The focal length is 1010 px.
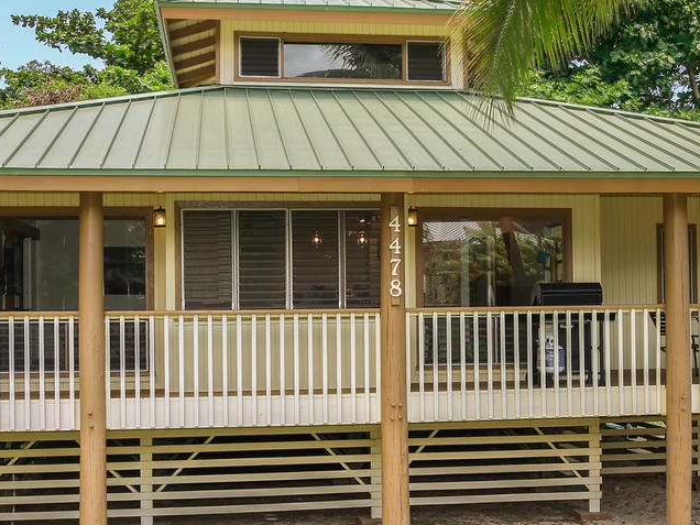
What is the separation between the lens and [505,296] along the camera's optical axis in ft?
39.8

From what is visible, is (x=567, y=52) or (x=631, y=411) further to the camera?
(x=631, y=411)

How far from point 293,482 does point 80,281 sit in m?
4.72

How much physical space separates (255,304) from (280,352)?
975 millimetres

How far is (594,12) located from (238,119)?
5.10 m

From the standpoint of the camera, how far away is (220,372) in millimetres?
10874

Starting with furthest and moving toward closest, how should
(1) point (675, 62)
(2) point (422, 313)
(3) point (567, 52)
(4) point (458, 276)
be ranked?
(1) point (675, 62) → (4) point (458, 276) → (2) point (422, 313) → (3) point (567, 52)

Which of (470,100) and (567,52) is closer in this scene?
(567,52)

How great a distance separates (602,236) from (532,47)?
5303 millimetres

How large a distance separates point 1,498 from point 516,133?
6908 millimetres

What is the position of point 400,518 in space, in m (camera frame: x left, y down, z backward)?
(-0.50, 2.54, -10.17)

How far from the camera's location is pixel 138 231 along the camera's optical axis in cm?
1153

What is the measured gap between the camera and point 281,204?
11504 millimetres

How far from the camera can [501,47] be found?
752 cm

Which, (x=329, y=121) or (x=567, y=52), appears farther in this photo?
(x=329, y=121)

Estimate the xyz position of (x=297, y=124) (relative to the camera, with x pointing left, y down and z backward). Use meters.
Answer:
(0.58, -1.55, -11.27)

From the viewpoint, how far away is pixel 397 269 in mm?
9897

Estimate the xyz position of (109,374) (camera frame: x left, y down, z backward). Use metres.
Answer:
(2.40, 1.12, -10.27)

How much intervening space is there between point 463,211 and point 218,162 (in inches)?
136

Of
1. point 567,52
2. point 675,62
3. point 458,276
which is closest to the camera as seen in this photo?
point 567,52

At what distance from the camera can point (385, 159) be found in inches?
386

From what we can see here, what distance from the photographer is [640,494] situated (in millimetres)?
12906

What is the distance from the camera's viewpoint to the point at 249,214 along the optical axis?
11558 mm
